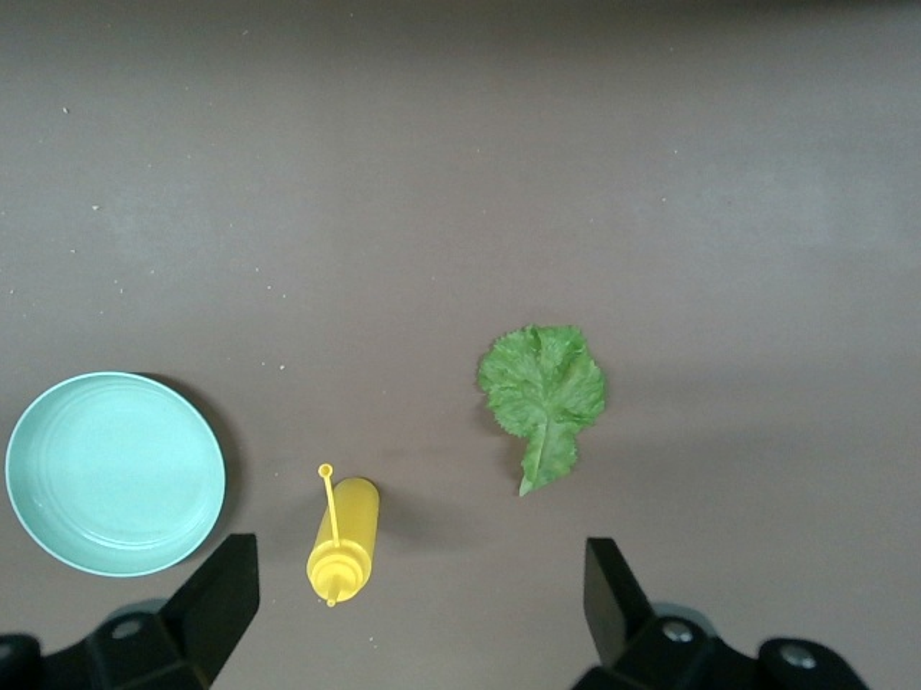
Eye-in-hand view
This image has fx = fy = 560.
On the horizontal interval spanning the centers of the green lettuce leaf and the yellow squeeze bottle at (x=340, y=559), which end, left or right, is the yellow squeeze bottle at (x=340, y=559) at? left
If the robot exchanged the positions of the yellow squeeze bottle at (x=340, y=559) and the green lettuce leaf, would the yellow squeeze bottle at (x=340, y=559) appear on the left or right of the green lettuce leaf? right
